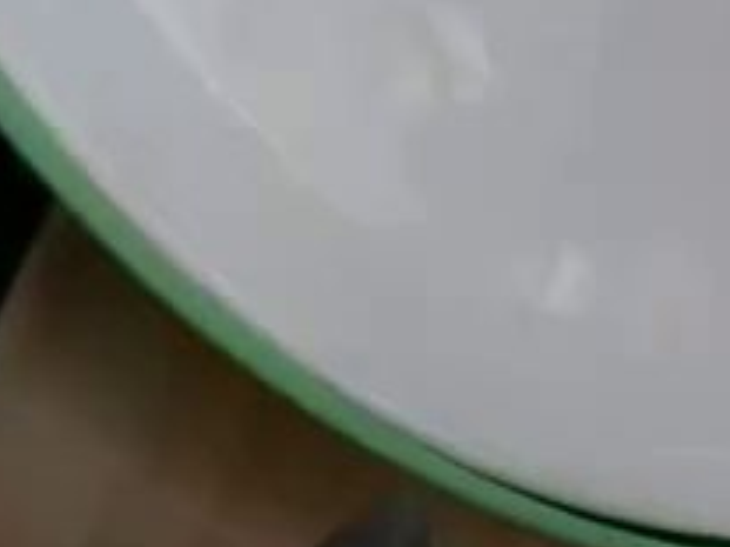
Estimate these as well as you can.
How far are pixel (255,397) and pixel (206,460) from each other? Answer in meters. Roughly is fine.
0.01

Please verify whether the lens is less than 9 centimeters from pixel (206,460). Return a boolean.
False

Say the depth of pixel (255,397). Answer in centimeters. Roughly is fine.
16

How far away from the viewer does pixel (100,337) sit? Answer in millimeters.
154

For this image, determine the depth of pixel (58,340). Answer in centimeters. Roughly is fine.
15

